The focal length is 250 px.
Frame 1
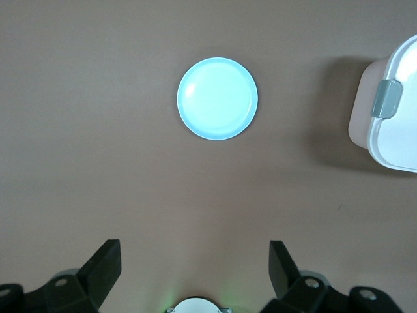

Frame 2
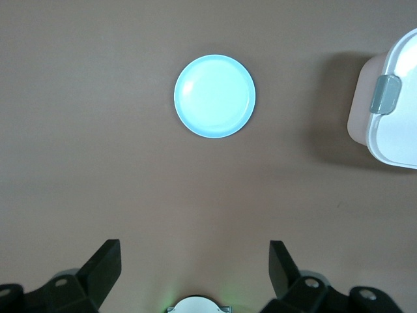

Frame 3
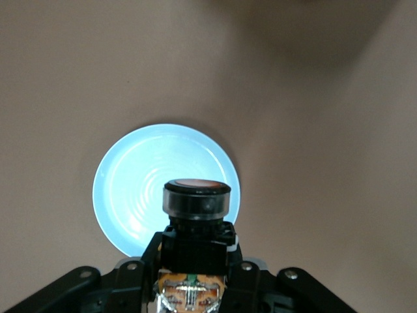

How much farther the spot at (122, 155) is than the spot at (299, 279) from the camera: 21.1 cm.
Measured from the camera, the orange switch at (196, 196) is 12.7 cm away.
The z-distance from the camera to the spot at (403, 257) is 37.7 cm.
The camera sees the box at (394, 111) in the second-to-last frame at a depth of 43.6 cm.
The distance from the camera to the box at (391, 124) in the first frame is 44.4 cm.
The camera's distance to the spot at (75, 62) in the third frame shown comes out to 30.9 cm.
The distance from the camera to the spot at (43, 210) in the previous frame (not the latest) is 67.5 cm.
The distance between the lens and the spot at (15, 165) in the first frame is 65.2 cm.
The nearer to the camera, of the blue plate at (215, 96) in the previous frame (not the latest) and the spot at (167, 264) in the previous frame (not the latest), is the blue plate at (215, 96) in the previous frame (not the latest).
